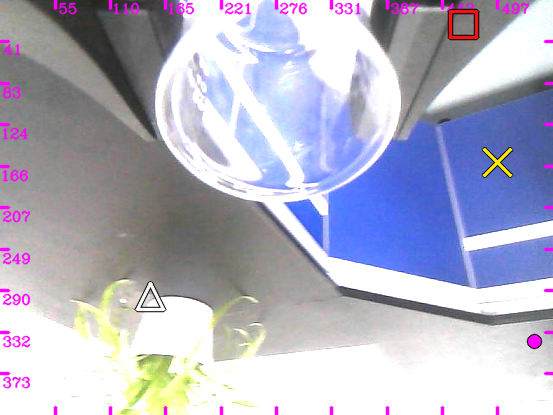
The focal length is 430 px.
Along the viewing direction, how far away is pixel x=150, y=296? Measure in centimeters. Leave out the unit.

98.9

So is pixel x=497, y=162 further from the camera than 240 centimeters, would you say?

No

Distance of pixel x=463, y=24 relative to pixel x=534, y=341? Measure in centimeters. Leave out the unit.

116.2

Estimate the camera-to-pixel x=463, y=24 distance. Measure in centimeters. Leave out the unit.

7.3

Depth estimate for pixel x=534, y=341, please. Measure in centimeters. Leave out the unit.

102.8

